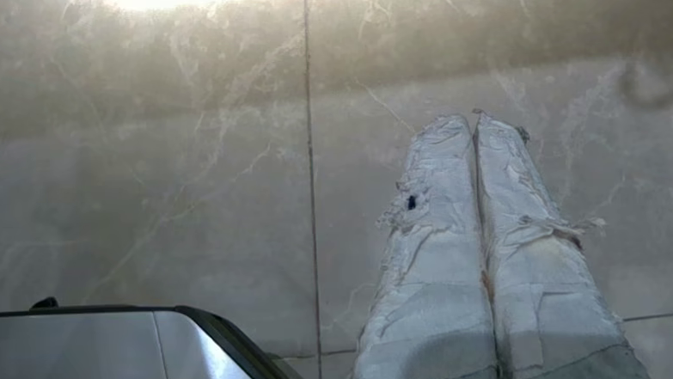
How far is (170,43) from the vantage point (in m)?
0.84

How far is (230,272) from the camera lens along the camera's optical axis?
716 millimetres

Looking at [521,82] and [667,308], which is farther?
[521,82]

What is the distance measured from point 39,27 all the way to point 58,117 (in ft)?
0.53

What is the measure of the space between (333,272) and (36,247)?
397 mm

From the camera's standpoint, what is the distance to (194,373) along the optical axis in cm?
44.4

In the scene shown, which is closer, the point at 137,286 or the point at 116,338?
the point at 116,338

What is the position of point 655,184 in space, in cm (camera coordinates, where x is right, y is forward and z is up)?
(38.7, 62.2, 0.5)

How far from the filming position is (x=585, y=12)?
0.71m

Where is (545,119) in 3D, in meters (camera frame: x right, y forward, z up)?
(0.268, 0.679, 0.090)

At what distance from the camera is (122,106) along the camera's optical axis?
825 millimetres

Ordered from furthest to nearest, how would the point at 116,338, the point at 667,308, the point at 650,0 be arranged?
1. the point at 650,0
2. the point at 667,308
3. the point at 116,338

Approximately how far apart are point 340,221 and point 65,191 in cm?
38.0

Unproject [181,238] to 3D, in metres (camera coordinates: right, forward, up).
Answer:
(-0.193, 0.745, -0.062)

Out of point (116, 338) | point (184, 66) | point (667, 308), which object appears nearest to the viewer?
point (116, 338)

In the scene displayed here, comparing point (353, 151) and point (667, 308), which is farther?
point (353, 151)

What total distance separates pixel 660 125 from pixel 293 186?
1.556 ft

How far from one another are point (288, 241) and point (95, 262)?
9.87 inches

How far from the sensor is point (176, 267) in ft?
2.41

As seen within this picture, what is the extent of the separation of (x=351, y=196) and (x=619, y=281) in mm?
338

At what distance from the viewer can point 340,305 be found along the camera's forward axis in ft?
2.21

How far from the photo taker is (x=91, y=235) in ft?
2.54

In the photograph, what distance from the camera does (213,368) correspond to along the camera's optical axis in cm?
44.2
